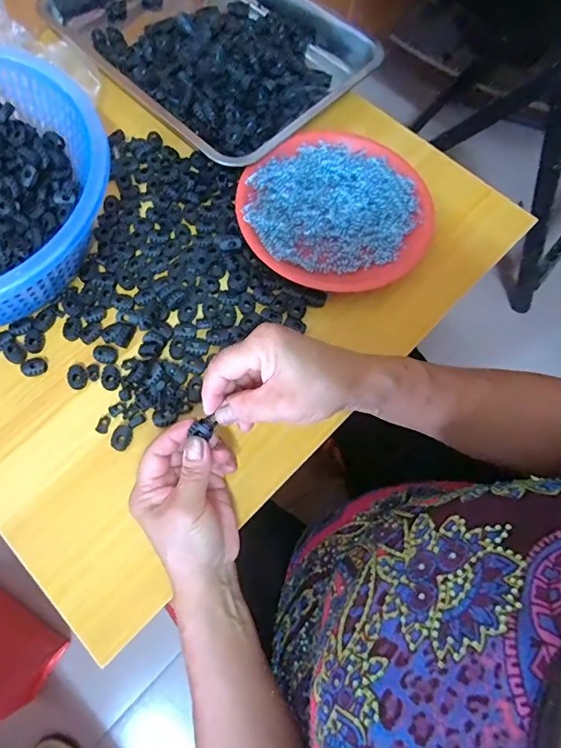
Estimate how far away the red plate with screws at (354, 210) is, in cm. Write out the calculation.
Edges: (235, 212), (434, 212)
True span ≈ 20.4 cm
Span in the image = 434 - 235 = 199 px
Focal length ≈ 450 px
Depth = focal length * true span / span in the image = 450 * 20.4 / 199 = 46.1 cm
